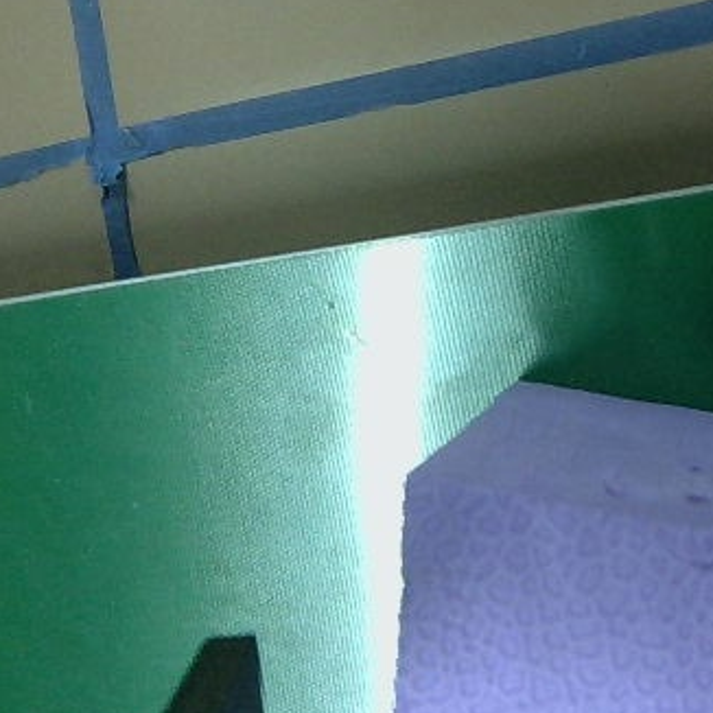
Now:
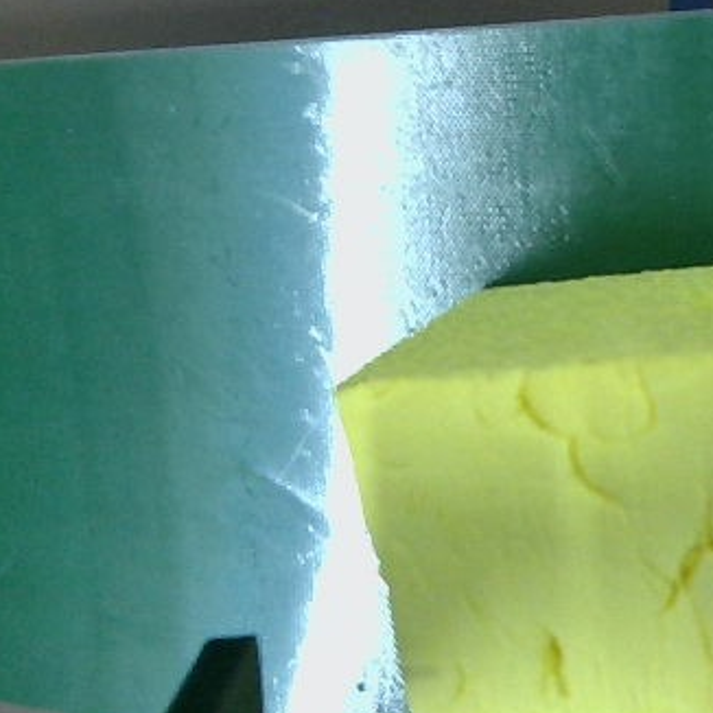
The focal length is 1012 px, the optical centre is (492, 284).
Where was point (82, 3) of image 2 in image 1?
[353, 176]
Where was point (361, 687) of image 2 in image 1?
out of view
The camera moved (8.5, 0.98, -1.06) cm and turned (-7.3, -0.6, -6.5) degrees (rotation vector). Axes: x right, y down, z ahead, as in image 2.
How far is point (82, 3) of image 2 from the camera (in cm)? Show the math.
Same point in image 1: (353, 176)
Lens distortion: small
Without the rotation = (353, 176) rotated by (7.3, 0.6, 6.5) degrees = (382, 29)
Parallax in x = 382 - 82 = 300 px
Pixels from centre = 382 - 492 = -110 px
Depth = (focal length * move right - pixels from centre * move ahead) / parallax = (1012 * 8.5 - (-110) * (-1.06)) / 300 = (8602 - 116.6) / 300 = 8485.4 / 300 = 28.3 cm
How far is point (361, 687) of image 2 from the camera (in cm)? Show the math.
Same point in image 1: out of view, so can't triangulate
Depth ~ 21.0 cm
